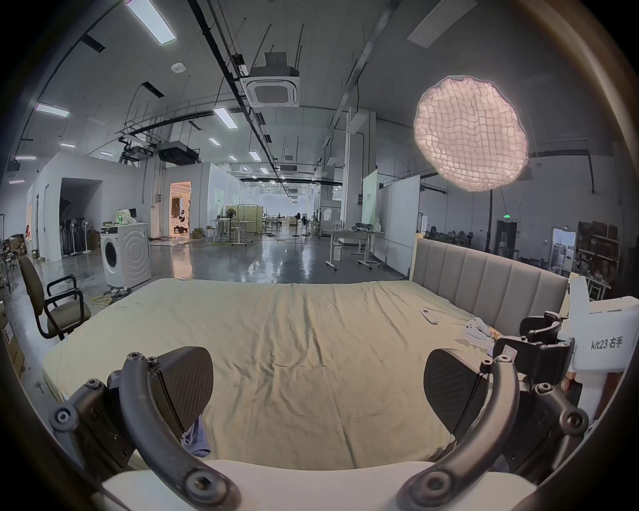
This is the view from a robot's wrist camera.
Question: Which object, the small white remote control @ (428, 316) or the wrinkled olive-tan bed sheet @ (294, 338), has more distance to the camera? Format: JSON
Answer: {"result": "small white remote control"}

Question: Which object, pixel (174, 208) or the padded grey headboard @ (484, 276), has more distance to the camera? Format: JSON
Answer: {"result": "pixel (174, 208)"}

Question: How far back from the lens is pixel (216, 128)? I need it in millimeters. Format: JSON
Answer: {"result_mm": 5390}

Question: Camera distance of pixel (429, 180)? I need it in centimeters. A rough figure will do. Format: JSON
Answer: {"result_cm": 798}

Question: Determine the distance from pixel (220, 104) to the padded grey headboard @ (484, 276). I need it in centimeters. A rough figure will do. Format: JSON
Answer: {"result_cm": 618}

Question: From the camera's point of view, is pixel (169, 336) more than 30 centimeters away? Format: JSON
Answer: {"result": true}

